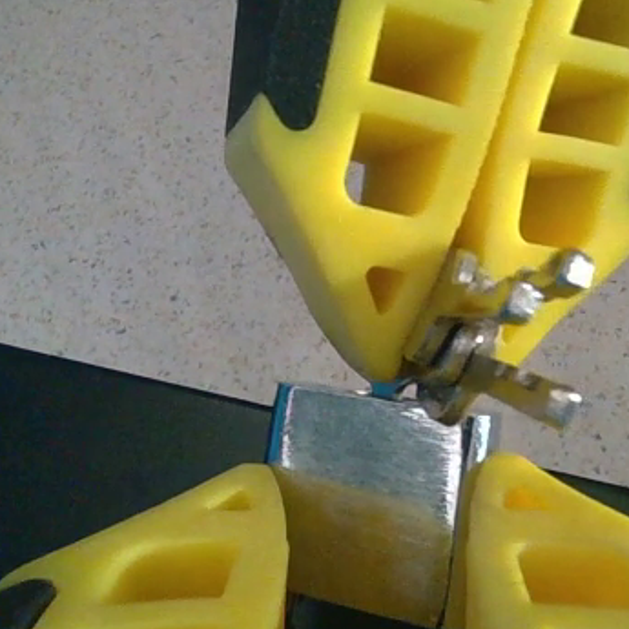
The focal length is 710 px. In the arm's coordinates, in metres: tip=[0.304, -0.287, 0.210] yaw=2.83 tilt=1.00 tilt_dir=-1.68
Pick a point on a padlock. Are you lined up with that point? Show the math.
Padlock: at (363, 480)
Going straight down, the gripper lands at: (375, 511)
Offset right in the image ≈ 0.000 m
Offset up in the image ≈ 0.003 m
Image right, in the arm's axes = (cos(yaw), sin(yaw)) = (cos(2.83), sin(2.83)) = (-0.952, 0.307)
Image up, in the arm's axes = (-sin(yaw), cos(yaw)) = (-0.307, -0.952)
Move = offset right × image right + offset up × image up = 0.000 × (-0.952, 0.307) + 0.003 × (-0.307, -0.952) = (-0.001, -0.003) m
Goal = tip + move = (0.304, -0.287) + (-0.001, -0.003) = (0.303, -0.290) m
Length of the move = √((-0.001)² + (-0.003)²) = 0.003 m
Lined up (within 0.02 m)? 0.003 < 0.02, so yes
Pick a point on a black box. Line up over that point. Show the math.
Black box: at (20, 471)
Going straight down, the gripper lands at: (375, 511)
Offset right in the image ≈ -0.078 m
Offset up in the image ≈ 0.013 m
Image right, in the arm's axes = (cos(yaw), sin(yaw)) = (cos(2.83), sin(2.83)) = (-0.952, 0.307)
Image up, in the arm's axes = (-sin(yaw), cos(yaw)) = (-0.307, -0.952)
Move = offset right × image right + offset up × image up = -0.078 × (-0.952, 0.307) + 0.013 × (-0.307, -0.952) = (0.070, -0.036) m
Goal = tip + move = (0.304, -0.287) + (0.070, -0.036) = (0.374, -0.323) m
Length of the move = √(0.070² + (-0.036)²) = 0.079 m
Lined up before moving (within 0.02 m)? 0.079 ≥ 0.02, so no
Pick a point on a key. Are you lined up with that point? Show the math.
Key: at (498, 343)
Going straight down, the gripper lands at: (375, 511)
Offset right in the image ≈ 0.020 m
Offset up in the image ≈ 0.017 m
Image right, in the arm's axes = (cos(yaw), sin(yaw)) = (cos(2.83), sin(2.83)) = (-0.952, 0.307)
Image up, in the arm's axes = (-sin(yaw), cos(yaw)) = (-0.307, -0.952)
Move = offset right × image right + offset up × image up = 0.020 × (-0.952, 0.307) + 0.017 × (-0.307, -0.952) = (-0.024, -0.010) m
Goal = tip + move = (0.304, -0.287) + (-0.024, -0.010) = (0.280, -0.297) m
Length of the move = √((-0.024)² + (-0.010)²) = 0.026 m
Lined up (within 0.02 m)? 0.026 ≥ 0.02, so no
